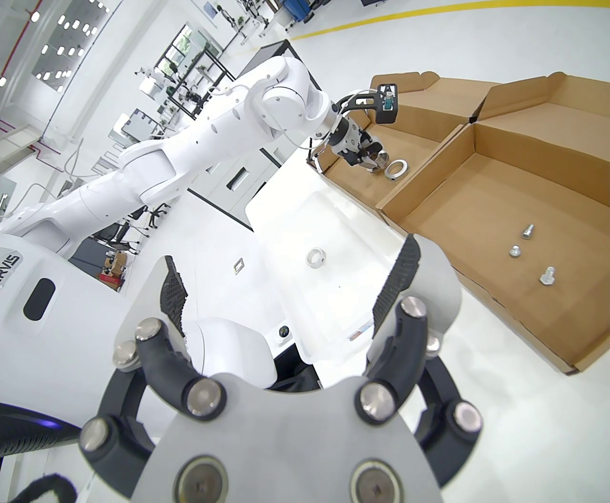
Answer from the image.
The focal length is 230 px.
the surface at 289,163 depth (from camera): 0.84 m.
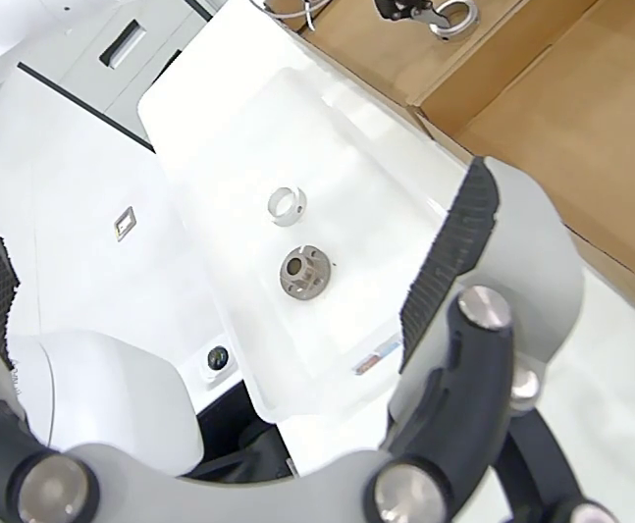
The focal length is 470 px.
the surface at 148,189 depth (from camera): 1.99 m.
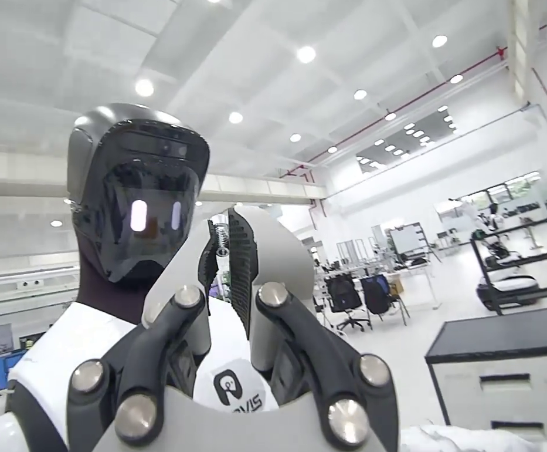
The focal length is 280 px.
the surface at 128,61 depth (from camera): 3.40 m.
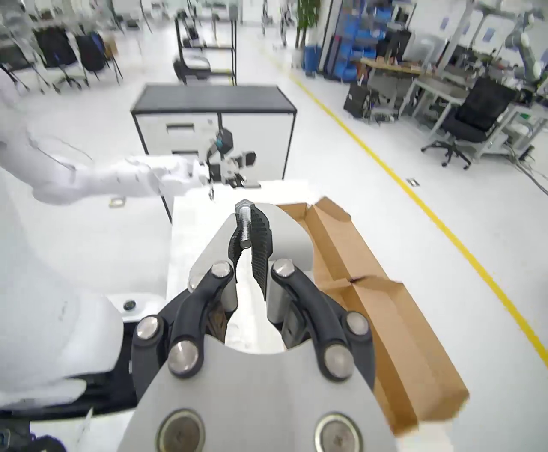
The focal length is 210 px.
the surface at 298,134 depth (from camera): 2.74 m.
